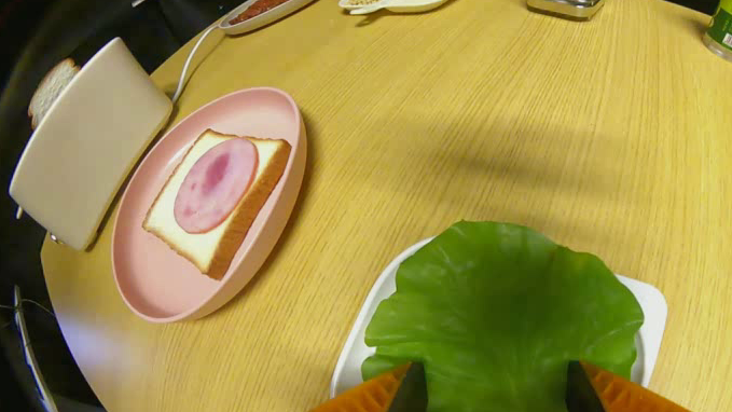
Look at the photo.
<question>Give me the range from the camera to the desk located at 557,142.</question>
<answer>around 199 millimeters</answer>
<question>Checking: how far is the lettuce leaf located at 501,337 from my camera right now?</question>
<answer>around 135 millimeters</answer>
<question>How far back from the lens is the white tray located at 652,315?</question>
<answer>around 118 millimeters</answer>
